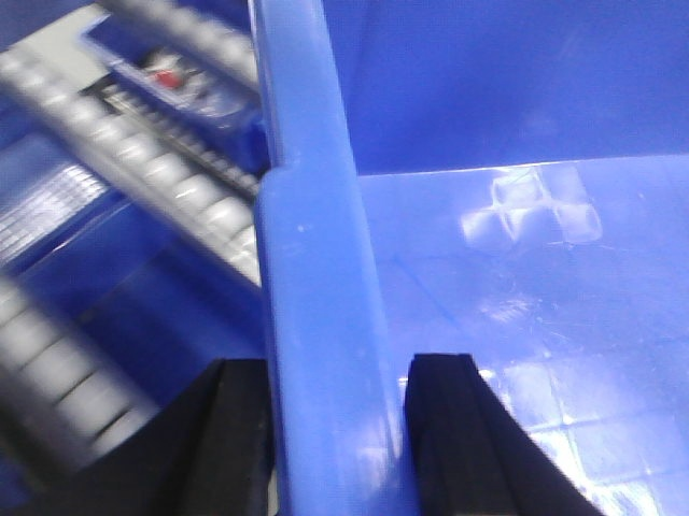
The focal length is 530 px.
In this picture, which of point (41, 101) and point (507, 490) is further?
point (41, 101)

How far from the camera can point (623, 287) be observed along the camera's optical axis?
0.302 meters

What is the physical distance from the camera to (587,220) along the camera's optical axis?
321 millimetres

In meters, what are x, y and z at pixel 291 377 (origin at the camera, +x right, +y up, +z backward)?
(-0.006, -0.025, -0.091)

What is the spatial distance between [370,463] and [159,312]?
2.850 ft

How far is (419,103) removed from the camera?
27.1 cm

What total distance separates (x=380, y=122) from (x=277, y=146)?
18.9cm

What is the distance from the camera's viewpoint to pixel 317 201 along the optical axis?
0.114m

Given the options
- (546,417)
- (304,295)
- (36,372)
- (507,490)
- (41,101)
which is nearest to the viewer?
(507,490)

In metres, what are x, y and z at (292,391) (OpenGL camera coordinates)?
(-0.005, -0.027, -0.090)

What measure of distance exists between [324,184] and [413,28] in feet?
0.504

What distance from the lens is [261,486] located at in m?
0.080

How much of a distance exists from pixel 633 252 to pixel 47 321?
388 mm

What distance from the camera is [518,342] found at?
286 millimetres

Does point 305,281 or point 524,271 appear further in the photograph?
point 524,271

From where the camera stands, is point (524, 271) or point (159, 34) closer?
point (524, 271)

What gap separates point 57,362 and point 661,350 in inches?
14.59

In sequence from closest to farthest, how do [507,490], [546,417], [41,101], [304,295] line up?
[507,490] → [304,295] → [546,417] → [41,101]

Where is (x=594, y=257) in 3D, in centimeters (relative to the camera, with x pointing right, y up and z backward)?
(15.5, -1.5, -31.0)

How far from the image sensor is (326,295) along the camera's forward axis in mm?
102

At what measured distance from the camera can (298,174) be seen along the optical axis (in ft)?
0.371

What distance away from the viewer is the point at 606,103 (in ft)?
0.959

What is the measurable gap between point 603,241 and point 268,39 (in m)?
0.261
